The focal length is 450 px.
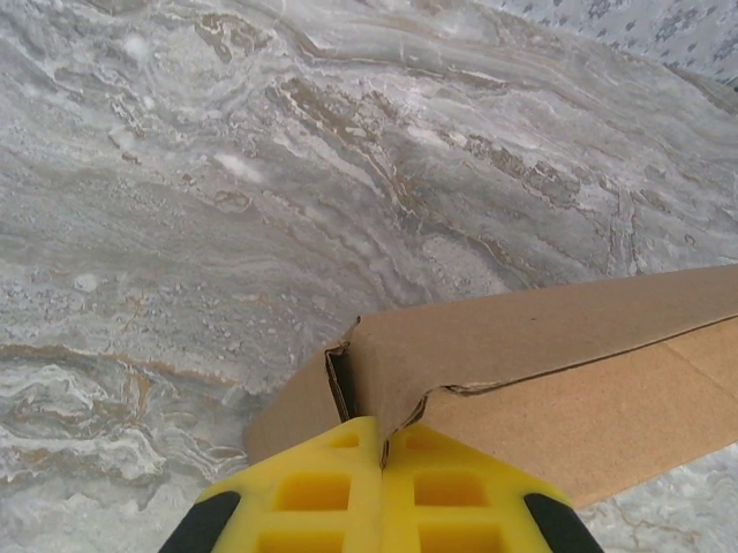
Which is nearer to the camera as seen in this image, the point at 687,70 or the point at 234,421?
the point at 234,421

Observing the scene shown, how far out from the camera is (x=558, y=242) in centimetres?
37.9

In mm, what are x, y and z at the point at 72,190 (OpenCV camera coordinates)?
(-170, -49, 251)

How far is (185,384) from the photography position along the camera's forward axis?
0.771ft

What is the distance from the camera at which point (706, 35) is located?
0.584m

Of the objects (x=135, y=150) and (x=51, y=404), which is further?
(x=135, y=150)

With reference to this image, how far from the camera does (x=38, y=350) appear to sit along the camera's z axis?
21.7 cm

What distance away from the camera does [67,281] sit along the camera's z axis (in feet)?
0.764

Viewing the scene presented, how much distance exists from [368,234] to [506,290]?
0.113m

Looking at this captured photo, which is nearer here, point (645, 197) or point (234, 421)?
point (234, 421)

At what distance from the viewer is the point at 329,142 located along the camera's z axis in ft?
1.087

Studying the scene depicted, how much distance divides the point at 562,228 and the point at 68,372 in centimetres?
36.5

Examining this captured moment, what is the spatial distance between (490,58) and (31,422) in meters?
0.463

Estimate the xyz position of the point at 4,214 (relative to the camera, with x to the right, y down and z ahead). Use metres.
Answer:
(-0.194, -0.033, 0.234)

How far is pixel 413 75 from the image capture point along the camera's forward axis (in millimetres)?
394

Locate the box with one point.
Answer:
(554, 347)

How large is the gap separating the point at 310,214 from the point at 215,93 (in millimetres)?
110

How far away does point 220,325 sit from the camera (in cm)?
25.3
